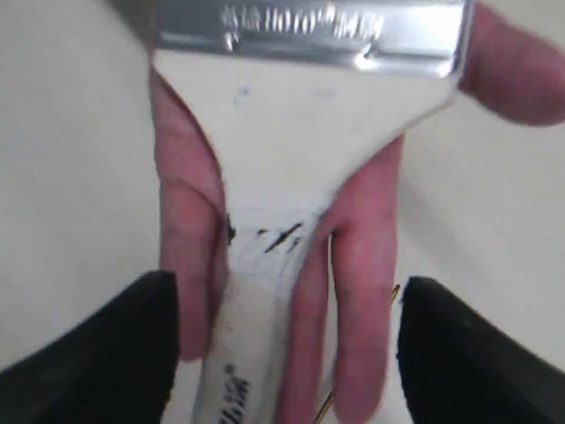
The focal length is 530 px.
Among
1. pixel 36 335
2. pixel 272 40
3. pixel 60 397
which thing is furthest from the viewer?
pixel 36 335

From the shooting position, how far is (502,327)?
0.911ft

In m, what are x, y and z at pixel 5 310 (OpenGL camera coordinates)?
(-0.148, -0.053, -0.283)

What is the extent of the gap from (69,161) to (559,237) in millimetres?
275

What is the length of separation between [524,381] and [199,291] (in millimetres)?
73

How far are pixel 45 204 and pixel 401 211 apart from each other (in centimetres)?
19.9

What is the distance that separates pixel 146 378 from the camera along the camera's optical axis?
0.326 ft

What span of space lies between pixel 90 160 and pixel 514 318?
247 mm

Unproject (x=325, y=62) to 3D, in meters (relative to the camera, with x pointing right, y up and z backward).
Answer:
(0.008, 0.029, -0.102)

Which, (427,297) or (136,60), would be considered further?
(136,60)

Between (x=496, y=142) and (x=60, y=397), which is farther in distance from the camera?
(x=496, y=142)

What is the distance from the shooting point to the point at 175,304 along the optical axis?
117mm

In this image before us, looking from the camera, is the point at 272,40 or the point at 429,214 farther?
the point at 429,214

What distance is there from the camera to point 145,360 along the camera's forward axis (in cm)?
9.8

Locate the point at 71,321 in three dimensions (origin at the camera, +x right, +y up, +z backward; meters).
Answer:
(-0.112, -0.058, -0.281)

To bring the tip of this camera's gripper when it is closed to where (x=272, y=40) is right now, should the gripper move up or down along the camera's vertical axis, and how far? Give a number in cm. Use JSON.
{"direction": "up", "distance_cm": 5.7}

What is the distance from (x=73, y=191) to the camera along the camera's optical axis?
0.297 meters

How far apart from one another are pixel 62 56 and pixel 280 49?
25.9 cm

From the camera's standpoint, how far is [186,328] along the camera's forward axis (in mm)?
124

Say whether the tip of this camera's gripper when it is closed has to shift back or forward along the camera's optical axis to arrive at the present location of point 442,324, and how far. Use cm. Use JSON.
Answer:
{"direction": "back", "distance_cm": 2.8}

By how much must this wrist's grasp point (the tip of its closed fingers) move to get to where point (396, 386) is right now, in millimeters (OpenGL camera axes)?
(57, -65, -152)

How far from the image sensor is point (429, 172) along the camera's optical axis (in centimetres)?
29.6

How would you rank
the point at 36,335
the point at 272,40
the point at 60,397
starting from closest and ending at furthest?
1. the point at 60,397
2. the point at 272,40
3. the point at 36,335

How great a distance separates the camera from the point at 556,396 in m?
0.071

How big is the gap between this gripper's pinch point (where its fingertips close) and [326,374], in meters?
0.165

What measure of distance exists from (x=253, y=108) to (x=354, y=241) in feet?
0.127

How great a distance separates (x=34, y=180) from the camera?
0.299 metres
